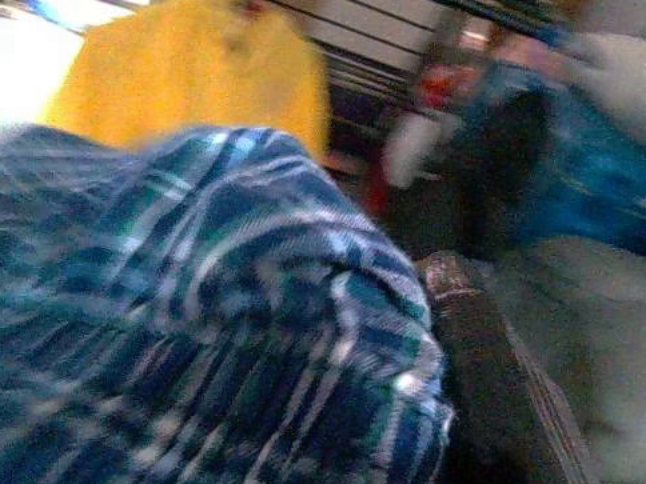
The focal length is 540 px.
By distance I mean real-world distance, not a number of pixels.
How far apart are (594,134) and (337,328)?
0.976 m

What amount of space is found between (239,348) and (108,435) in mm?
19

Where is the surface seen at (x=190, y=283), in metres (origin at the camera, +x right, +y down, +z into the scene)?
(-0.019, 0.006, 0.077)

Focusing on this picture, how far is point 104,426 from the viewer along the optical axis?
0.231 feet

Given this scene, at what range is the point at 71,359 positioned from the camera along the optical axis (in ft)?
0.251

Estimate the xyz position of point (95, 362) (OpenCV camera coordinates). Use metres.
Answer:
(-0.031, 0.017, 0.076)

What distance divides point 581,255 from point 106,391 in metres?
0.842

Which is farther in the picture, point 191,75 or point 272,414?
point 191,75

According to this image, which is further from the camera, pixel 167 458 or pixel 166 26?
pixel 166 26

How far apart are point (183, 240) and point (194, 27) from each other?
1.920 ft

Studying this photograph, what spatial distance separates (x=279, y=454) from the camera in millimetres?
65

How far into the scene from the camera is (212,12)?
61.0 centimetres

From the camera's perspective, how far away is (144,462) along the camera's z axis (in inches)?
2.65

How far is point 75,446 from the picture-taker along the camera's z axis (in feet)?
0.223

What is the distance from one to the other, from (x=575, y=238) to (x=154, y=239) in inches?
34.71

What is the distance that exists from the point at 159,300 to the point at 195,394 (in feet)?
0.049

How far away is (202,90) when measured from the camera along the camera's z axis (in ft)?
2.090

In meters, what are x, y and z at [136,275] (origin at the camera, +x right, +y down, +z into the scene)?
(-0.027, 0.005, 0.081)

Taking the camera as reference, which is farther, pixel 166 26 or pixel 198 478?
pixel 166 26

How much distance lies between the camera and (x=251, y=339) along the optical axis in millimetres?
73

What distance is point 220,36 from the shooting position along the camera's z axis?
0.631 m
